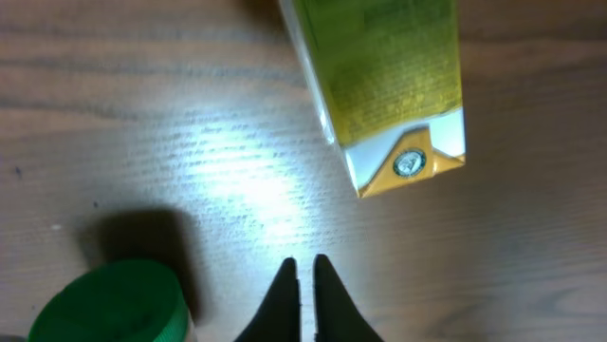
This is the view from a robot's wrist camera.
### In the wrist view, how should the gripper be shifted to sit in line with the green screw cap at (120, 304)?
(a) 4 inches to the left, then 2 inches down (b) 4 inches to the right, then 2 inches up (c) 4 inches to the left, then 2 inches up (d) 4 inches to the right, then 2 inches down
a

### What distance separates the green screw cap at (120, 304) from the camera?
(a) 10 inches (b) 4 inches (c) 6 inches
c

